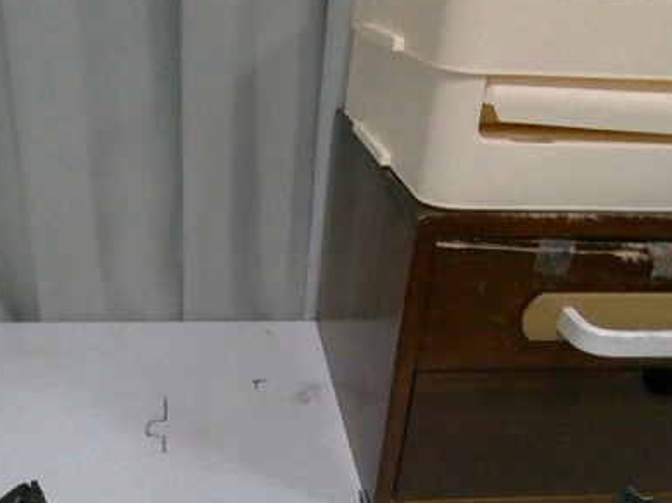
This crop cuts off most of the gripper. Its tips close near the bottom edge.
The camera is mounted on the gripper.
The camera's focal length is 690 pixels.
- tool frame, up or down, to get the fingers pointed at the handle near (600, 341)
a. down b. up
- a
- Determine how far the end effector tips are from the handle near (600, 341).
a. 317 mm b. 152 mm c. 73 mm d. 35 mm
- a
